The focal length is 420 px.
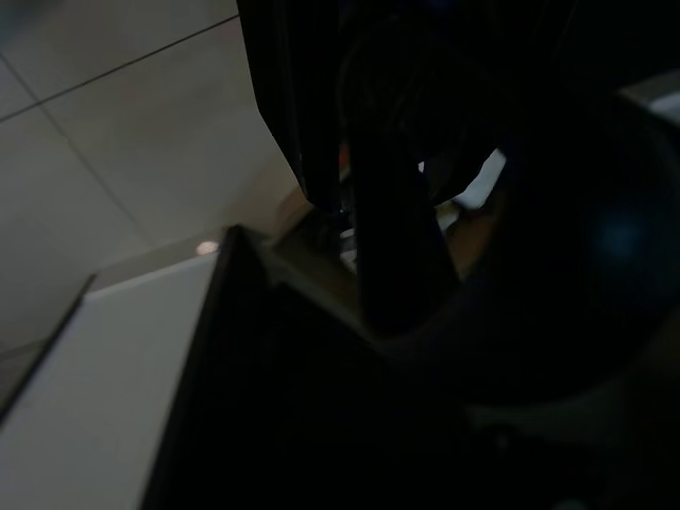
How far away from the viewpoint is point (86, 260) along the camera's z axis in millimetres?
881

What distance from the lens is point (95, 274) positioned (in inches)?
35.27

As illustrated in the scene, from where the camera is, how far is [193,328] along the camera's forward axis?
629 millimetres

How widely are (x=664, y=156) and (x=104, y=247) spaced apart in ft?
3.174

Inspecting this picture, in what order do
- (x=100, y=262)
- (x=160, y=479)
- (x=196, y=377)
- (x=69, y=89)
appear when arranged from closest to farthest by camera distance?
(x=160, y=479), (x=196, y=377), (x=69, y=89), (x=100, y=262)

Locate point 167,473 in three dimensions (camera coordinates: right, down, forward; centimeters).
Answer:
(-18.6, 22.7, 44.8)

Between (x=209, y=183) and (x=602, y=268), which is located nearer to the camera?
(x=602, y=268)

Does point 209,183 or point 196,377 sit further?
point 209,183

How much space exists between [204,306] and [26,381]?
1.141 feet

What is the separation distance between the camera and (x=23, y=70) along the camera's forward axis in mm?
673

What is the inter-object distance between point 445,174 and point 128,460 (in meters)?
0.536

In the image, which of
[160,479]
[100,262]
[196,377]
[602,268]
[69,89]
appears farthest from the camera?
[100,262]

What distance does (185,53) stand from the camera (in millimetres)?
662

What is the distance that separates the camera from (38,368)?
2.376 feet

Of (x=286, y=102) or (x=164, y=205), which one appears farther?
(x=164, y=205)

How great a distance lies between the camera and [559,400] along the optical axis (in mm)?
51

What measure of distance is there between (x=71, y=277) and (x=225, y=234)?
1.230ft

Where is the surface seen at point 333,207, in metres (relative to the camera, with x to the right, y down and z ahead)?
(-0.002, -0.011, 0.085)

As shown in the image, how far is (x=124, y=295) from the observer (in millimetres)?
800

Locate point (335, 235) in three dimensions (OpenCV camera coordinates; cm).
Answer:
(-1.2, -4.6, 76.6)

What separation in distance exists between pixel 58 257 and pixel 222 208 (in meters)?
0.373

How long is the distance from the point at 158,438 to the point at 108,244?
515mm

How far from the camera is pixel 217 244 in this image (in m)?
0.808
